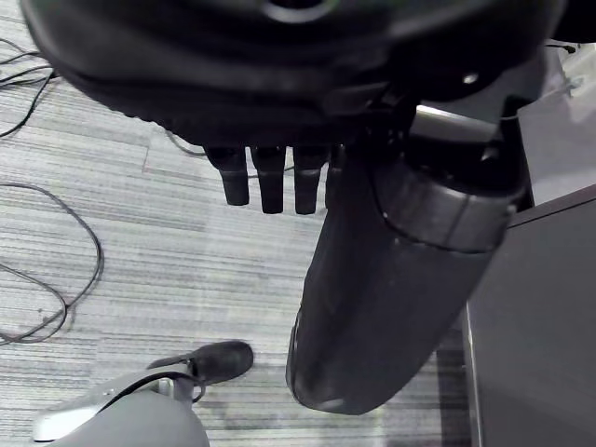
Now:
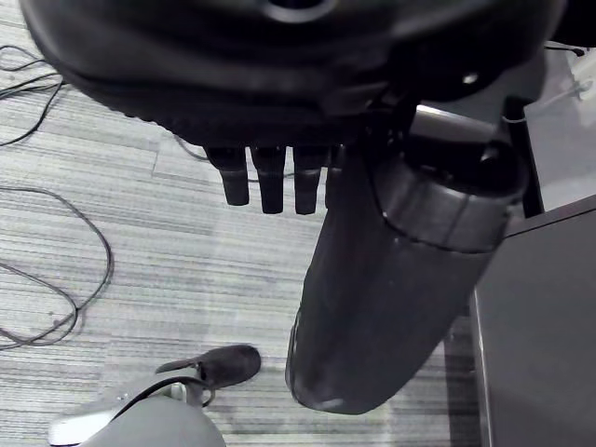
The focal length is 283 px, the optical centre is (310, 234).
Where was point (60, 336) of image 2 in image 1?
[49, 333]
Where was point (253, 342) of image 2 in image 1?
[246, 338]
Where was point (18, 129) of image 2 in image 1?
[5, 124]
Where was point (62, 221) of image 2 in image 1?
[51, 217]
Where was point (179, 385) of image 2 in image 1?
[167, 380]
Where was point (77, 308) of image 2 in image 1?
[67, 305]
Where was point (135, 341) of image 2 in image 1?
[126, 338]
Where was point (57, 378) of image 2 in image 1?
[46, 375]
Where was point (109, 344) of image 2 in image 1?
[99, 341]
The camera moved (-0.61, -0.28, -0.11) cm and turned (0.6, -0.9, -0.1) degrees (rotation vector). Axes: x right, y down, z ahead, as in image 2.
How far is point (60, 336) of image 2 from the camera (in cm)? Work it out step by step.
Match in image 1: (49, 333)
Lens distortion: small
Corrected for the turn = (49, 333) rotated by (-0.6, 0.9, 0.1) degrees = (56, 334)
Parallax in x = 56 − 60 = -4 px, too small to triangulate
Estimated depth ≈ 52.6 cm
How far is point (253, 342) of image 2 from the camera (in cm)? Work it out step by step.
Match in image 1: (246, 338)
Lens distortion: small
Corrected for the turn = (246, 338) rotated by (-0.6, 0.9, 0.1) degrees = (250, 341)
Parallax in x = 250 − 253 = -3 px, too small to triangulate
Estimated depth ≈ 60.2 cm
